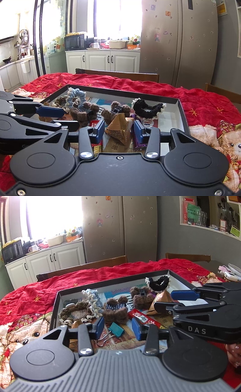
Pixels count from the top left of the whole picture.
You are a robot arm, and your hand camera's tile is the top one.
nearer the camera, the surface at (138, 50) or the red bear-print blanket at (211, 105) - The red bear-print blanket at (211, 105).
the purple packet at (139, 147) camera distance - 0.158 metres.
the brown paper pyramid packet at (119, 129) camera distance - 0.161 metres.
